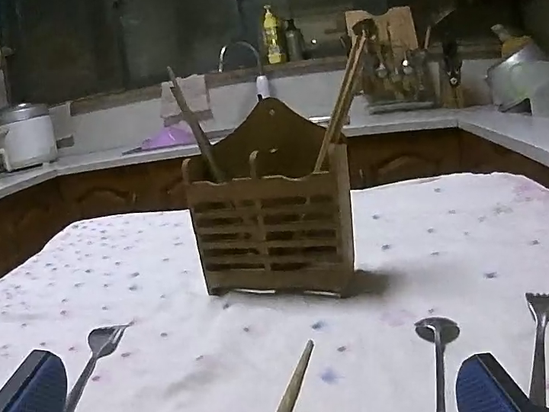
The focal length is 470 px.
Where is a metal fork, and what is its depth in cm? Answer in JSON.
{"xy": [543, 306], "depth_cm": 32.5}
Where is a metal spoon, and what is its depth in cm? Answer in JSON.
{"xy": [437, 329], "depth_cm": 33.1}
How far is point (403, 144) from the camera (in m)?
1.401
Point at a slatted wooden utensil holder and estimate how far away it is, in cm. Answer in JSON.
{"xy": [276, 226], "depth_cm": 42.6}
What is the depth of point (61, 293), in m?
0.514
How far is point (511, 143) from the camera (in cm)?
85.5
